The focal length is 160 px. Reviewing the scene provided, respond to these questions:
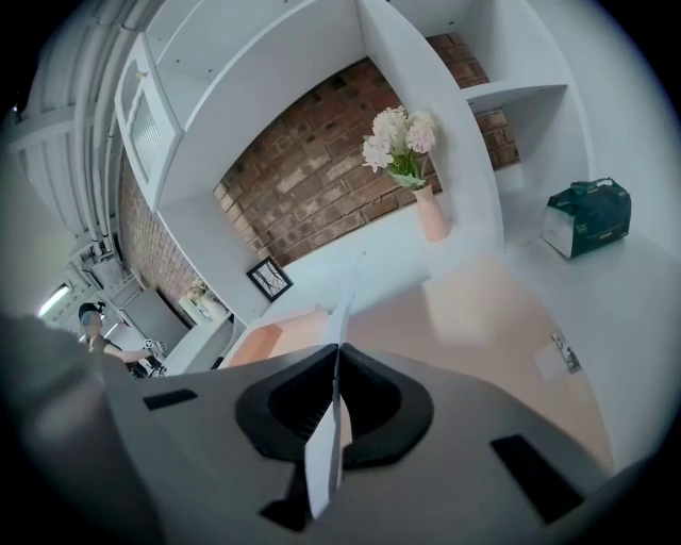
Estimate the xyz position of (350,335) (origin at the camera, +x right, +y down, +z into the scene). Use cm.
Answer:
(1.7, 11.7, 26.6)

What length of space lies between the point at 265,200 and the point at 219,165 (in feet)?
0.694

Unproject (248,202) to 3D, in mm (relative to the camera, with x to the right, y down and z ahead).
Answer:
(-383, -270, 592)

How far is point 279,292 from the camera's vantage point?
0.629 metres

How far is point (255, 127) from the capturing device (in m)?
0.347

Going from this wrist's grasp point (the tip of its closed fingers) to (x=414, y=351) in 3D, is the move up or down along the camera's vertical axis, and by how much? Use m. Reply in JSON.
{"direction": "down", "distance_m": 0.053}

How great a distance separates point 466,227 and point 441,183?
13.5cm

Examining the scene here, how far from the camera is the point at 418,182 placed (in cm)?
28.6

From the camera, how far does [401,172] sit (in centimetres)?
27.6

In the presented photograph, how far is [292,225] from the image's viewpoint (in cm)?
61.2

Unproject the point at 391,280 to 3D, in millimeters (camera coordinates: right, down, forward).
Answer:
(109, 27, 341)

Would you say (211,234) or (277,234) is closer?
(211,234)

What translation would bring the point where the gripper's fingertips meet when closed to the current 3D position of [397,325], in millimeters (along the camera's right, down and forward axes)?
(94, 35, 126)

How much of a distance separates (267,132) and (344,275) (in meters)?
0.558

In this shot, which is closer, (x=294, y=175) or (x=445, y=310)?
(x=445, y=310)

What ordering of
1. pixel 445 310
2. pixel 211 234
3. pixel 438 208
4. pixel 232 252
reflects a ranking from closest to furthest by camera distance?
pixel 445 310 → pixel 438 208 → pixel 211 234 → pixel 232 252

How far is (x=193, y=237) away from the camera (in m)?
0.418

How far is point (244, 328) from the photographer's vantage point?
0.826 metres

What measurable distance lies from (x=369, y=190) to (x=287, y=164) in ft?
0.968

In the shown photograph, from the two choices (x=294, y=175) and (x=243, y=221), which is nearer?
(x=294, y=175)

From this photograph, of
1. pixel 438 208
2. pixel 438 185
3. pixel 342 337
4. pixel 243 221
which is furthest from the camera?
pixel 243 221

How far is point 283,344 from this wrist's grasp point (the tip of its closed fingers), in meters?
0.296

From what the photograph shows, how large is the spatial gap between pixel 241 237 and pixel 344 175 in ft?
1.538

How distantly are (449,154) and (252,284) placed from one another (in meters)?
0.701

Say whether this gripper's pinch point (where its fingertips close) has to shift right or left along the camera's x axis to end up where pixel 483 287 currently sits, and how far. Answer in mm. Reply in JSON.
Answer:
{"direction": "right", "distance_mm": 207}

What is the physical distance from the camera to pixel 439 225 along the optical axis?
34.3 centimetres

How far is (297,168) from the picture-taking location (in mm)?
491
